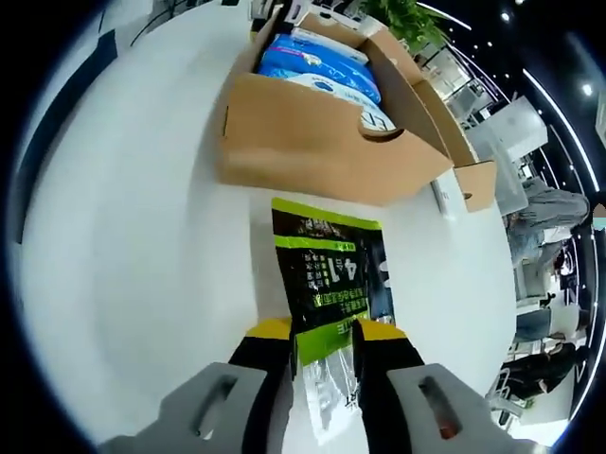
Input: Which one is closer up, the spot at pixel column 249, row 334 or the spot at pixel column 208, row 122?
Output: the spot at pixel column 249, row 334
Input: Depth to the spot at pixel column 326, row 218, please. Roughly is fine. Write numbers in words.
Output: fourteen centimetres
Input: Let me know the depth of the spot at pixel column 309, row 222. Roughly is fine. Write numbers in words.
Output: thirteen centimetres
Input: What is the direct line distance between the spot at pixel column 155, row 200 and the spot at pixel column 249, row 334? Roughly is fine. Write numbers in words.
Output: eleven centimetres
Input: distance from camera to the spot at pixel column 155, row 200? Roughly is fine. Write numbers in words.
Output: eleven centimetres
